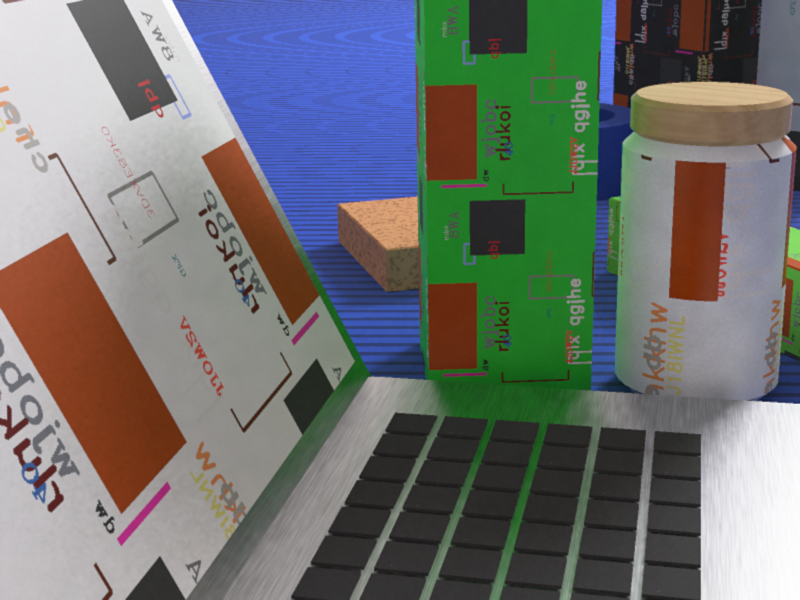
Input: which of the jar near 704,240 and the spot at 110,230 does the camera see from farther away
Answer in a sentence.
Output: Between the jar near 704,240 and the spot at 110,230, the object deeper in the scene is the jar near 704,240.
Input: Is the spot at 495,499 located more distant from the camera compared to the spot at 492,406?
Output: No
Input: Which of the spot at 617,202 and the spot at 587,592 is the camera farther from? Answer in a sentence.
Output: For the spot at 617,202 versus the spot at 587,592, the deeper object is the spot at 617,202.
